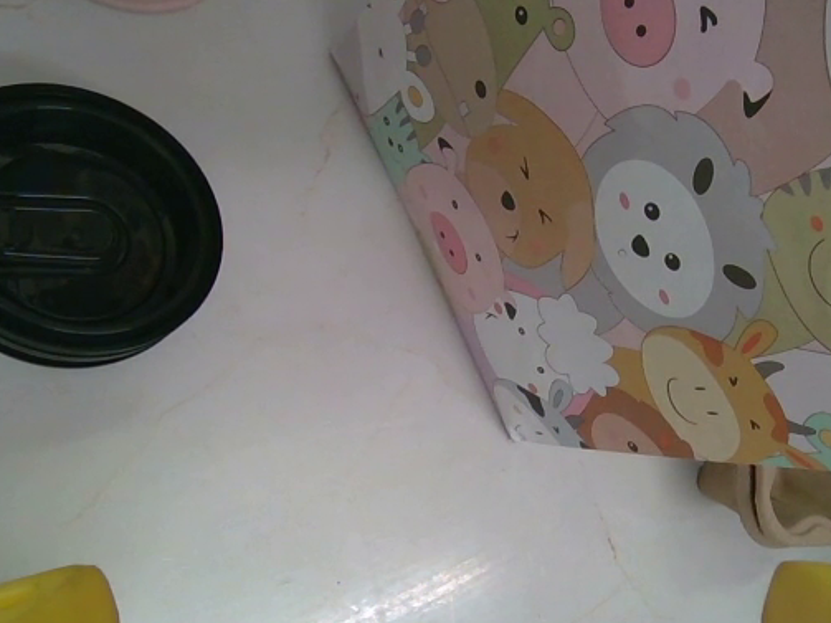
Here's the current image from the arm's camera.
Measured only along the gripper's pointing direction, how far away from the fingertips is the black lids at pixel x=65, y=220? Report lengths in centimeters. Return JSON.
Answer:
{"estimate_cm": 14.6}
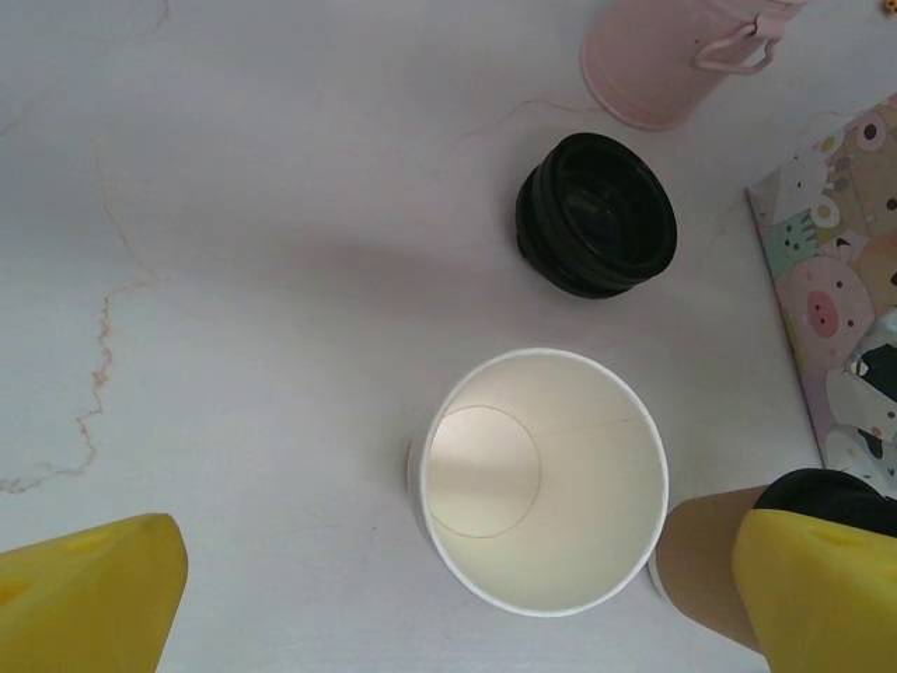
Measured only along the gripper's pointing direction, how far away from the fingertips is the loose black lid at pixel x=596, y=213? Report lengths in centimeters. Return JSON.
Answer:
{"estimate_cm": 24.8}
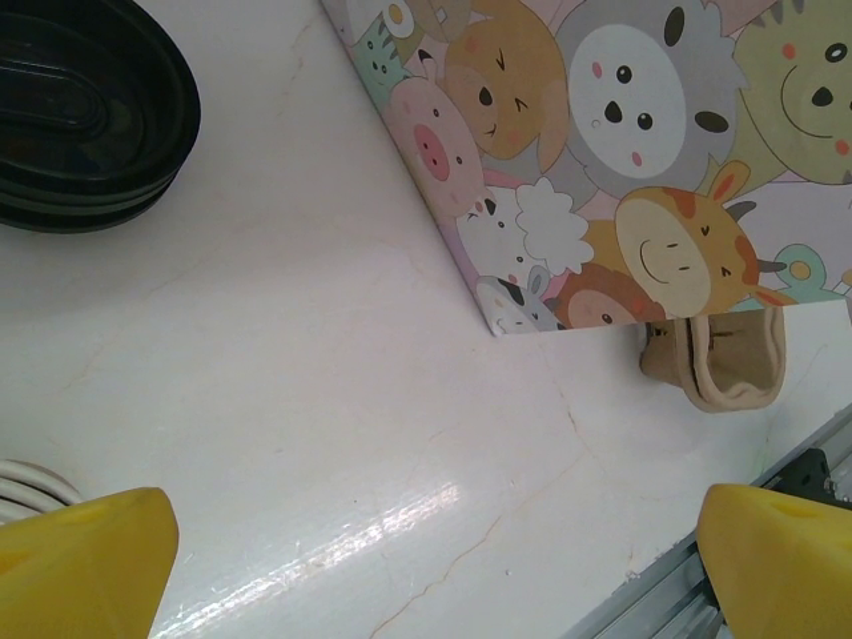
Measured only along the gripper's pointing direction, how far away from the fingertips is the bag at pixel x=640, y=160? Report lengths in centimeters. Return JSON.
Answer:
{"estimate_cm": 11.0}
